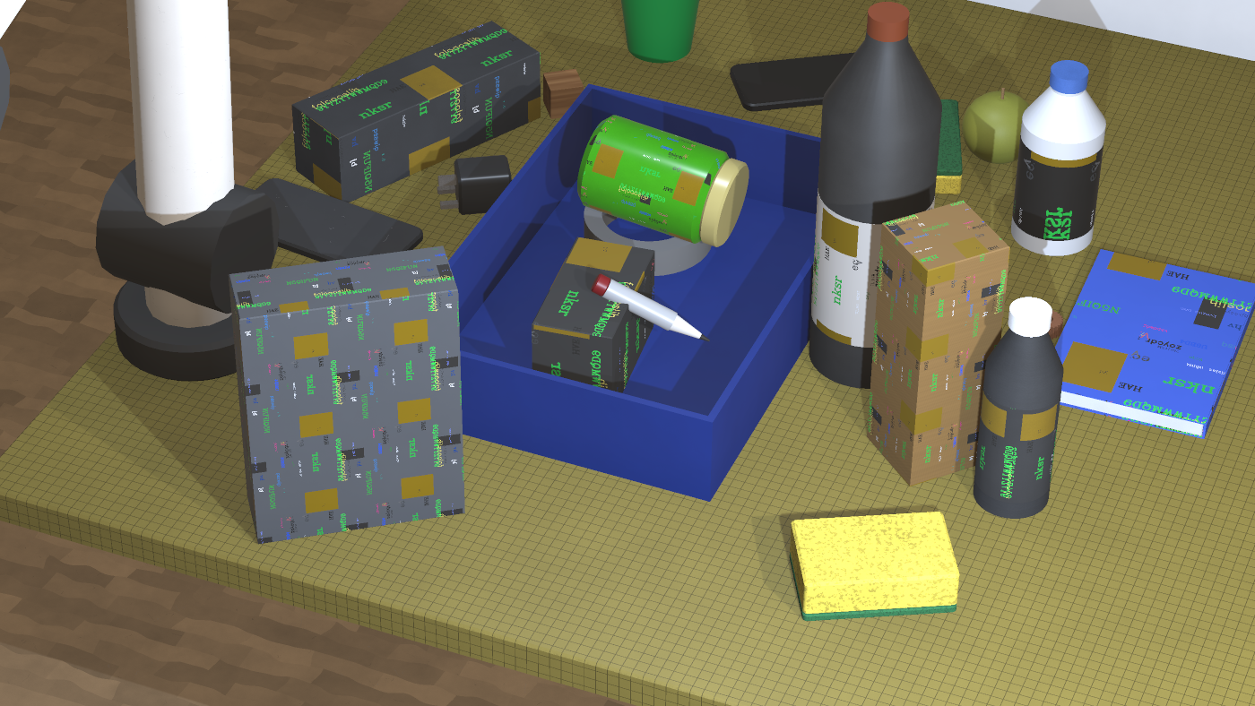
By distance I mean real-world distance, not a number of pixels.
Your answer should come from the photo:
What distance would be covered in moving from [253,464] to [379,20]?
2431 millimetres

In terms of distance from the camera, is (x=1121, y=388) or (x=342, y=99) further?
(x=342, y=99)

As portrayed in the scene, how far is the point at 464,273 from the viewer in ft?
8.001

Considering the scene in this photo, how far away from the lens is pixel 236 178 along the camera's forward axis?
4252 millimetres

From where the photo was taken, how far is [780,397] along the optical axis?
240.5 centimetres

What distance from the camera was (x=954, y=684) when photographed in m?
2.154

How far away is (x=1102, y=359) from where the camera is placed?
2.422m

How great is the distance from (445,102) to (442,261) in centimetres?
45.3

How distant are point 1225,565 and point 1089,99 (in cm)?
43.5

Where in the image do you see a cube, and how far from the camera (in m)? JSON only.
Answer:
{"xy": [560, 91], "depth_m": 2.695}

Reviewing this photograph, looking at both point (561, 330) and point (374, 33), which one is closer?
point (561, 330)

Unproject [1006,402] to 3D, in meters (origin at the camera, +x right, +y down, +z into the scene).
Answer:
(0.270, 0.035, 2.232)

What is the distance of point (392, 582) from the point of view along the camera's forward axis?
2232mm

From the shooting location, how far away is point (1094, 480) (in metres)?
2.329

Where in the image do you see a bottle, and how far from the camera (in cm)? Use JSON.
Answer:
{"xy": [1019, 415], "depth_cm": 223.4}

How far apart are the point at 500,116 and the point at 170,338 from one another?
1.358 ft

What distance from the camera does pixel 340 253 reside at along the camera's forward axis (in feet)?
8.321

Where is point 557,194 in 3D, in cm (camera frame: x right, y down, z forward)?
(-5.8, -13.1, 259.4)

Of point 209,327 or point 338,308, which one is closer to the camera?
point 338,308
